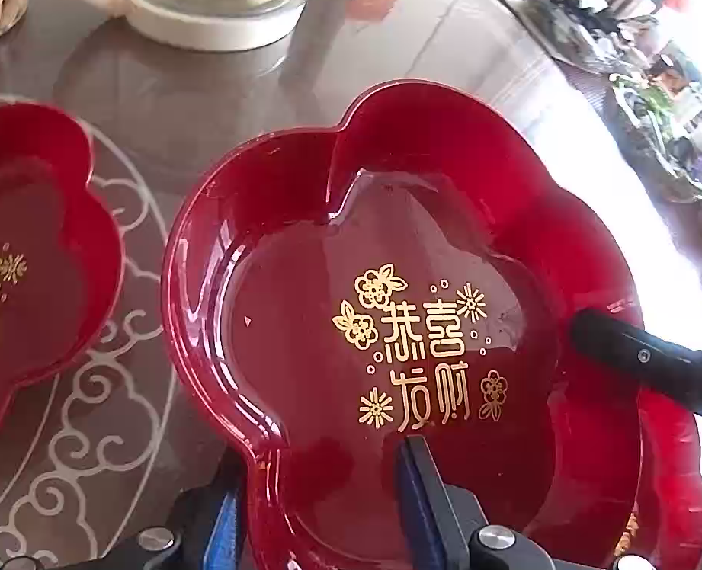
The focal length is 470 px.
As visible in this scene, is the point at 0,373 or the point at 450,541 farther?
the point at 0,373

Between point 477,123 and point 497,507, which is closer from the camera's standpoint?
point 497,507

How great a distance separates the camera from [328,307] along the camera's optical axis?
152 mm

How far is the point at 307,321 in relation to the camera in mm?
148

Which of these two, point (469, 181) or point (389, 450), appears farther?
point (469, 181)

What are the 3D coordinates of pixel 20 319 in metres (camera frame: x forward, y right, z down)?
(0.179, -0.154, 0.013)

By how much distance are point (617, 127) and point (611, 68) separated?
184 mm

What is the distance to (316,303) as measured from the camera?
151mm

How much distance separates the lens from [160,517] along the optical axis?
172mm

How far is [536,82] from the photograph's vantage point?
45.8 centimetres

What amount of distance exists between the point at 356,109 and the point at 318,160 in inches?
0.81

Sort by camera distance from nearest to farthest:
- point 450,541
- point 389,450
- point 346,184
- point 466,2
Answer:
point 450,541, point 389,450, point 346,184, point 466,2

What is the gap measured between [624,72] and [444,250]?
762 mm

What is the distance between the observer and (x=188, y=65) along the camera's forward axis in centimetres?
28.9

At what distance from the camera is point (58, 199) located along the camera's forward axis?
20.4 centimetres

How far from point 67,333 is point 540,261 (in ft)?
0.69

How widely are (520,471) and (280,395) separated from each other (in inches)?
3.62

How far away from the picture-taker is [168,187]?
24.3cm

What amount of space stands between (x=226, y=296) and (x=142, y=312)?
0.09 meters

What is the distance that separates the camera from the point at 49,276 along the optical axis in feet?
0.63

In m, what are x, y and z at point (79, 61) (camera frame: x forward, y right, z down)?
(0.259, -0.184, -0.161)

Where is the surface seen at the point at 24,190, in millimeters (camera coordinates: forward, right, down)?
(201, -170, -55)

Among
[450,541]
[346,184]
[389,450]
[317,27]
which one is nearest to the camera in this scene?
[450,541]
